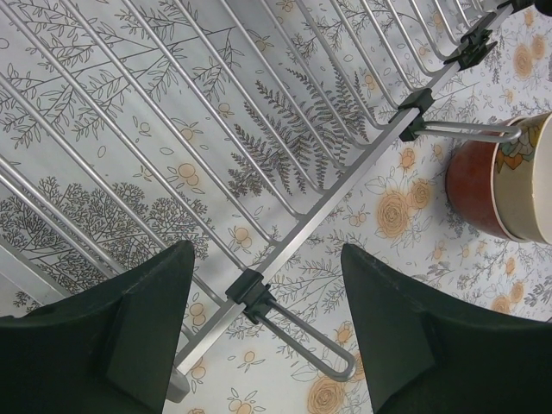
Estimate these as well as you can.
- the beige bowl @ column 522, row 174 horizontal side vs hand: right
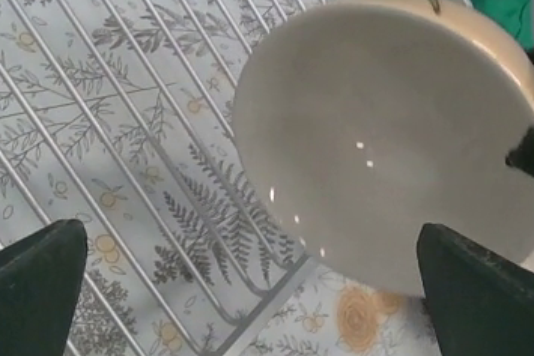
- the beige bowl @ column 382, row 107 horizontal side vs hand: right
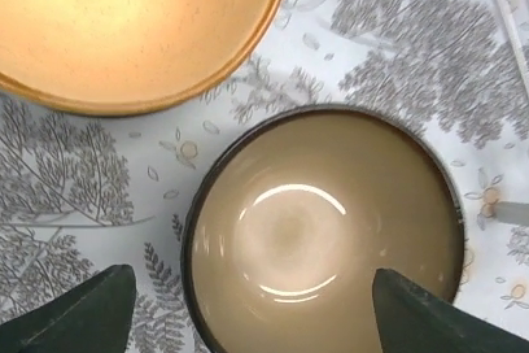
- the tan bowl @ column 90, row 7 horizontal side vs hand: left
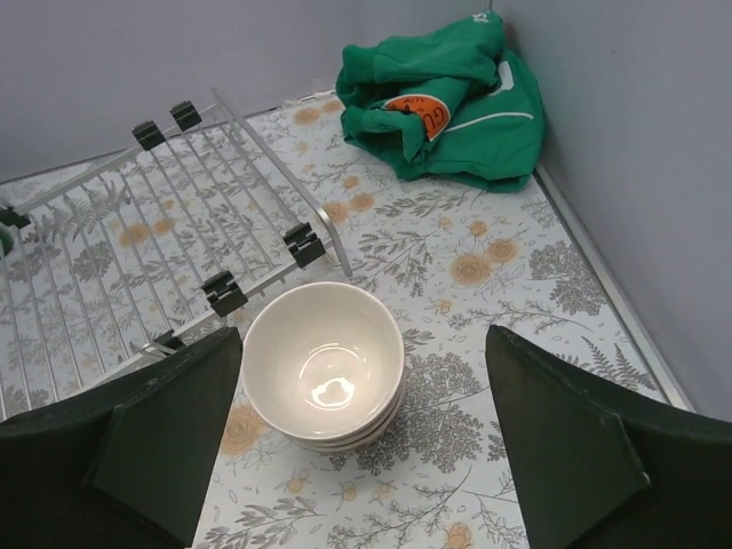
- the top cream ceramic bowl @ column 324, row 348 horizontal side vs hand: left
